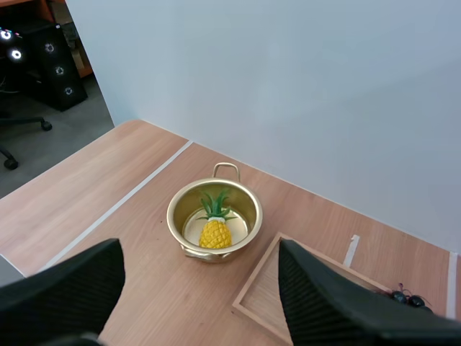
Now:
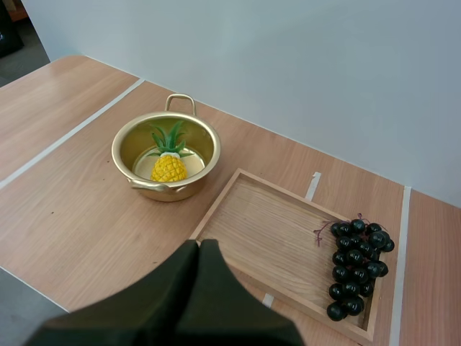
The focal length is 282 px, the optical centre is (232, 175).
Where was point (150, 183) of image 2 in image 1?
[201, 252]
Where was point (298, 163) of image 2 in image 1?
[336, 225]
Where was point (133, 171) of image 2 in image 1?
[183, 233]
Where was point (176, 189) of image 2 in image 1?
[222, 255]
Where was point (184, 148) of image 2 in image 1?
[229, 212]
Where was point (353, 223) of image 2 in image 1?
[393, 295]
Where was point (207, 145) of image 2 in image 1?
[250, 209]
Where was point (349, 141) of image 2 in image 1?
[388, 206]
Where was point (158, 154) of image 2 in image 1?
[206, 218]
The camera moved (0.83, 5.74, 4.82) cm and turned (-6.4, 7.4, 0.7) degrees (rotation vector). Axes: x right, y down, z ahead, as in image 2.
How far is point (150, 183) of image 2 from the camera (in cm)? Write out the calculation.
In image 1: (201, 252)
Lens distortion: small
Corrected for the turn = (201, 252) rotated by (6.4, -7.4, -0.7) degrees = (165, 221)
Shift in y = 221 - 183 = 38 px
Pixels from centre = 221 - 175 = 46 px
Depth = (focal length * move down - pixels from centre * move ahead) / shift = (282 * 5.74 - 46 * 4.82) / 38 = (1618.68 - 221.72) / 38 = 1396.96 / 38 = 36.8 cm
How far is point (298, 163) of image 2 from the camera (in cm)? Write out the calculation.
In image 1: (336, 225)
Lens distortion: small
Corrected for the turn = (336, 225) rotated by (6.4, -7.4, -0.7) degrees = (296, 191)
Shift in y = 191 - 163 = 28 px
Pixels from centre = 191 - 175 = 16 px
Depth = (focal length * move down - pixels from centre * move ahead) / shift = (282 * 5.74 - 16 * 4.82) / 28 = (1618.68 - 77.12) / 28 = 1541.56 / 28 = 55.1 cm
